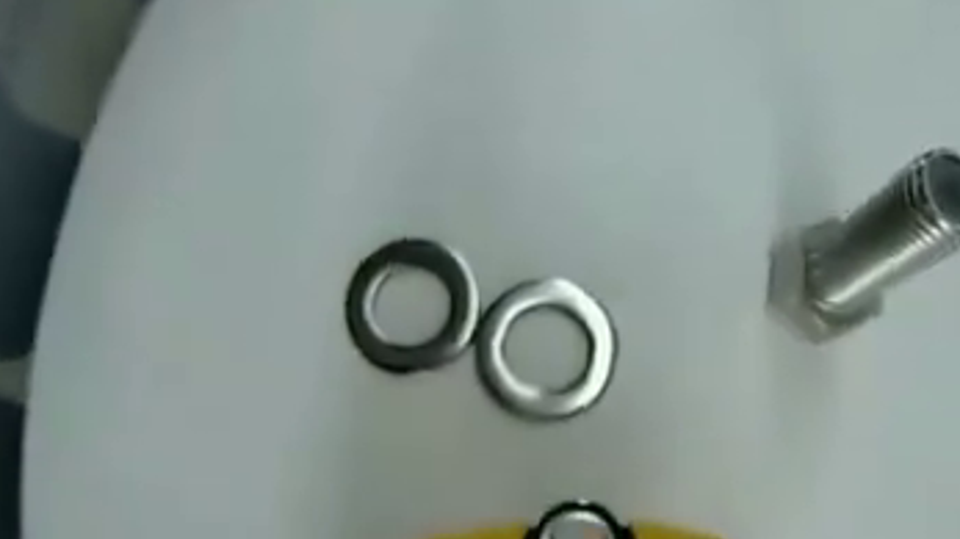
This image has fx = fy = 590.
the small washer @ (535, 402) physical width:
0.034 m
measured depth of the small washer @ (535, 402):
0.139 m
